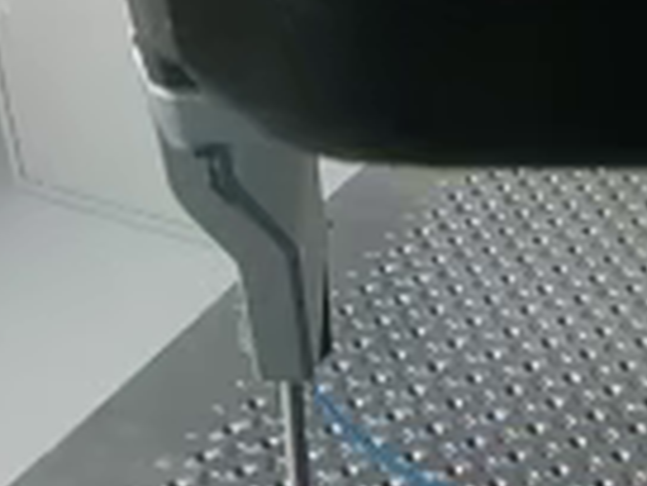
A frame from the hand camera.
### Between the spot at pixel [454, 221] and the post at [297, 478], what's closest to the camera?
post at [297, 478]

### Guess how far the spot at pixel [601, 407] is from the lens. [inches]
25.2

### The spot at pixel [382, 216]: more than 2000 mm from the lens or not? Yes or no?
no

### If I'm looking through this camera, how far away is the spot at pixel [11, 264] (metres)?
2.001

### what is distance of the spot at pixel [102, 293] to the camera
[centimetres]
193.3

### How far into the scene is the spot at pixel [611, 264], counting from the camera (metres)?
0.732

